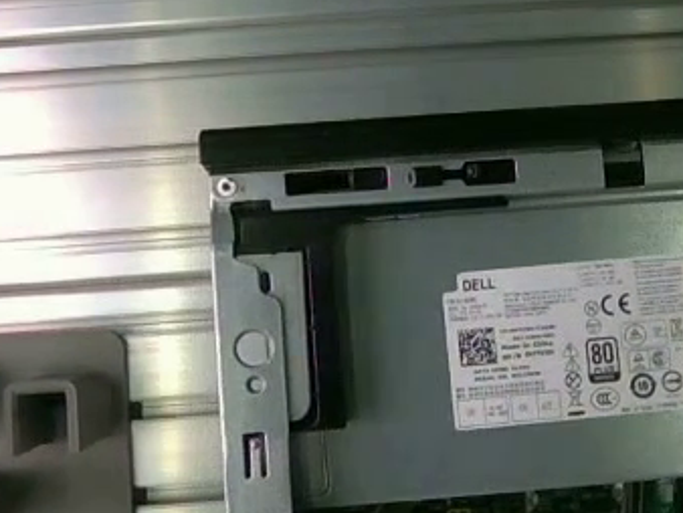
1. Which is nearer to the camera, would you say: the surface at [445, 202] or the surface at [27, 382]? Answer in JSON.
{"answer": "surface at [445, 202]"}
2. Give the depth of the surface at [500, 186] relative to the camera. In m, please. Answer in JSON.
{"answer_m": 0.21}
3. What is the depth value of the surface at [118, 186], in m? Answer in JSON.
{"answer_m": 0.38}
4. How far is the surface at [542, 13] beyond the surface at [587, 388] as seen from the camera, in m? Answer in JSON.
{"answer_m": 0.17}
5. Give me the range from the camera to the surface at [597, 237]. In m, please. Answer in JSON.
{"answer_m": 0.22}
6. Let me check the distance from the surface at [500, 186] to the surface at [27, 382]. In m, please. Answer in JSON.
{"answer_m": 0.22}
